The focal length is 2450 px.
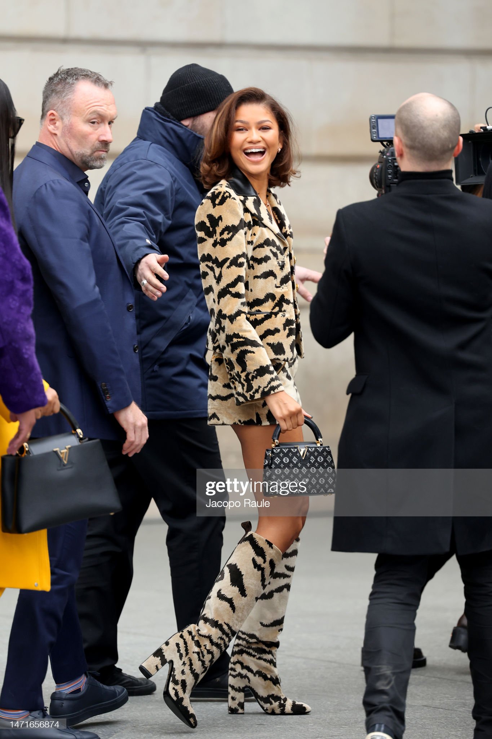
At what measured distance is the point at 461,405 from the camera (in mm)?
6512

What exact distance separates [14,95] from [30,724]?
10884 mm

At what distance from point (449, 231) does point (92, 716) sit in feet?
7.37

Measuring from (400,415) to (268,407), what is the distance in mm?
1239

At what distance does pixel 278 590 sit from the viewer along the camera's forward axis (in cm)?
809

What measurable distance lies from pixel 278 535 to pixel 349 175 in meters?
11.3

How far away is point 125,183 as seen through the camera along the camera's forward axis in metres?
8.85

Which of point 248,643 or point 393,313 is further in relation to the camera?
point 248,643

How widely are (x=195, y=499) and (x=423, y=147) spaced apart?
8.50 ft

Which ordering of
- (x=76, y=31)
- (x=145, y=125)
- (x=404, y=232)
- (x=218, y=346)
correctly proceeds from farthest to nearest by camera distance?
(x=76, y=31) > (x=145, y=125) > (x=218, y=346) > (x=404, y=232)

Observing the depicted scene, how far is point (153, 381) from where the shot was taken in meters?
8.73

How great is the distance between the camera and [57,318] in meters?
7.52

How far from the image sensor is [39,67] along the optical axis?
17.5 metres

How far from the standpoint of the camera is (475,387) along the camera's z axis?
6.54 metres

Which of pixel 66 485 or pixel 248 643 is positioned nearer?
pixel 66 485

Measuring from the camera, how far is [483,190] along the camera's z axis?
895 centimetres

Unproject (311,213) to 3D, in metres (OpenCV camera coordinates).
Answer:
(0.50, -1.19, 18.69)

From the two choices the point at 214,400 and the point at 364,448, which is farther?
the point at 214,400

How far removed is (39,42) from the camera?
1761 centimetres

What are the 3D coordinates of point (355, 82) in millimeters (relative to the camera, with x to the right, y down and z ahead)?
(838, -2188, 18703)

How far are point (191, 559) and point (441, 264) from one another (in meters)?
2.58

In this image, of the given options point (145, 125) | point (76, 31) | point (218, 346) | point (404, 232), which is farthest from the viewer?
point (76, 31)

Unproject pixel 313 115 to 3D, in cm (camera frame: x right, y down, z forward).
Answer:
(51, -192, 1861)
